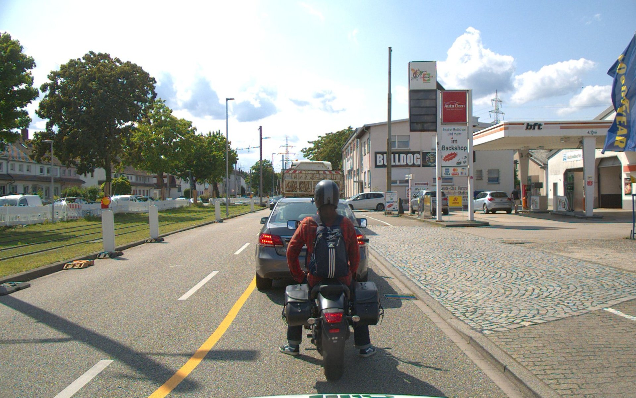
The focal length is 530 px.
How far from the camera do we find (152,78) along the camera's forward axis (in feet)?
142

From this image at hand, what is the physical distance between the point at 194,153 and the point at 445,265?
54.5m

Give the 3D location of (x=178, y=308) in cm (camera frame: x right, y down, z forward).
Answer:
(-196, 146, 726)

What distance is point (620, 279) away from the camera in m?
8.81

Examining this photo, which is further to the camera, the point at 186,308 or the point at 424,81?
the point at 424,81

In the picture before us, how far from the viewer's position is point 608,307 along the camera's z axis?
6.87 metres

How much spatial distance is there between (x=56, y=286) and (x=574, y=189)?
28.0 meters

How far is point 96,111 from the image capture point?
3758 centimetres

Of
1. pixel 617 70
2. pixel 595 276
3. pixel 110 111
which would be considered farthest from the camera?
pixel 110 111

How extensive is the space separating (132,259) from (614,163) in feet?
125

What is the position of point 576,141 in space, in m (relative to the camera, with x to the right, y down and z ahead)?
(15.66, -3.20, 33.08)

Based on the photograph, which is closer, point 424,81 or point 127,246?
point 127,246

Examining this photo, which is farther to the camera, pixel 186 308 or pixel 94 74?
pixel 94 74

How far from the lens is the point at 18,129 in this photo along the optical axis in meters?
27.4

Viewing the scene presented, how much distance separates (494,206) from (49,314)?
31.9 metres

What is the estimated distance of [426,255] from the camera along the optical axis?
13.3 metres

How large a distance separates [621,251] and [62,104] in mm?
38223

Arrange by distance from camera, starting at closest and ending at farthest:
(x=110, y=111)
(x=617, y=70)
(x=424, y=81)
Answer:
(x=617, y=70) → (x=424, y=81) → (x=110, y=111)

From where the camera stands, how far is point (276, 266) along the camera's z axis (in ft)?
25.6

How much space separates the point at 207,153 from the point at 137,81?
34.2m

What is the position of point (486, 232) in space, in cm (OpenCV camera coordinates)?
(613, 129, 2007)

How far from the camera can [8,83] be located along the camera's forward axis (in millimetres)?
23490

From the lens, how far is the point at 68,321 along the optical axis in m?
6.73
